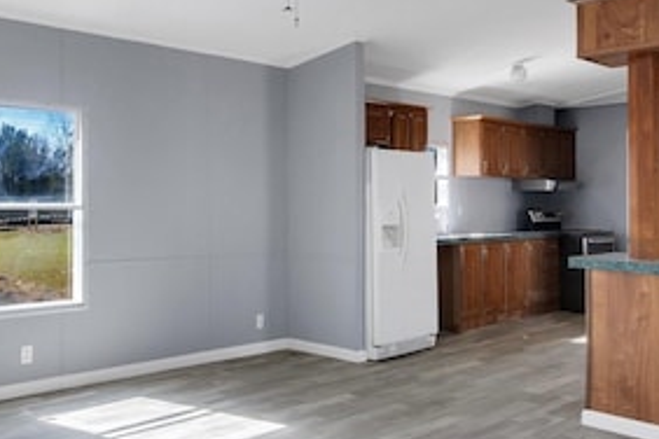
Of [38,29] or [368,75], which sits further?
[368,75]

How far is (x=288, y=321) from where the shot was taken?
22.1ft

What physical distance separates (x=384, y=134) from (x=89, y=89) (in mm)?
3157

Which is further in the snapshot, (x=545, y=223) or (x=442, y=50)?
(x=545, y=223)

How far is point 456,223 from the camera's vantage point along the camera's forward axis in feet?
28.9

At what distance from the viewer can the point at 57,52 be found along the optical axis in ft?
16.2

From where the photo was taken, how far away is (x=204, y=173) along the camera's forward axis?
19.6 ft

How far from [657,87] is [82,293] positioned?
3.97 m

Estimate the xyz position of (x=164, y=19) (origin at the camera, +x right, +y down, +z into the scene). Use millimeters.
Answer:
(-1217, -1469, 5154)

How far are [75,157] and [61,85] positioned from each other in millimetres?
537

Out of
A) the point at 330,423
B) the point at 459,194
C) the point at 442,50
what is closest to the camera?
the point at 330,423

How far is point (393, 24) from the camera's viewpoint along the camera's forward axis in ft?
19.3

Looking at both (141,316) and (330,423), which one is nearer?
(330,423)

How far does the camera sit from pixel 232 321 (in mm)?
6240

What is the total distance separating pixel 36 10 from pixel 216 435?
3.00 m

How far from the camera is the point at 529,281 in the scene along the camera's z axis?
8.89 m

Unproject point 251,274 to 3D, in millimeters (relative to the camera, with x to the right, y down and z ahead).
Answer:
(-713, 471, 6401)

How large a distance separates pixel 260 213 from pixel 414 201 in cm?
137

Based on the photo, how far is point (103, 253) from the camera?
17.3ft

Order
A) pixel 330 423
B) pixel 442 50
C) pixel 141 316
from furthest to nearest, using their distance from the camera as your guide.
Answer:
pixel 442 50 > pixel 141 316 > pixel 330 423

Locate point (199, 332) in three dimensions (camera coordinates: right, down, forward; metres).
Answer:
(-1.09, 0.92, 5.98)

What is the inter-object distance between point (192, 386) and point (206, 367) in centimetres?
61

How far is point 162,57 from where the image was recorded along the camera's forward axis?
222 inches
